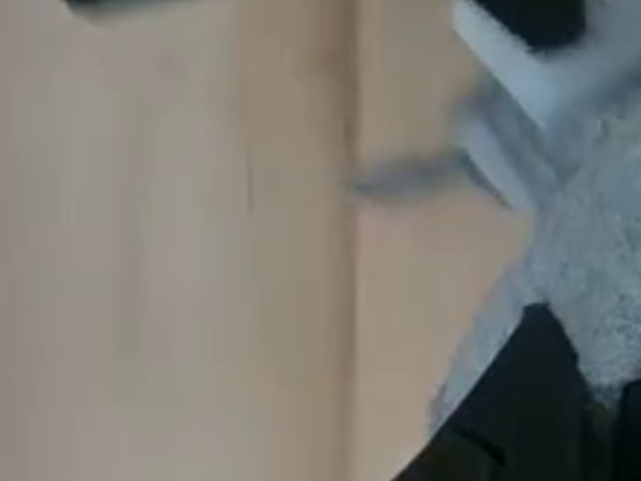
Quick sanity check: point 202,185 more than 0.2 meters out from the camera? (Y/N)
Answer: Y.
How far does the camera sit from point 65,371, in meters?
Answer: Around 0.289 meters.
What depth would a depth sensor at the camera report for point 208,68, in meters?
Answer: Around 0.264 meters.
Distance to point 254,48 exceeds distance to point 592,406 by how much, in meters?
Answer: Around 0.171 meters.
How far is point 254,48 located from point 202,185, in meters?
Answer: Around 0.039 meters.
In this picture, how far from the camera is point 71,464, in meters?
Answer: Around 0.288 meters.
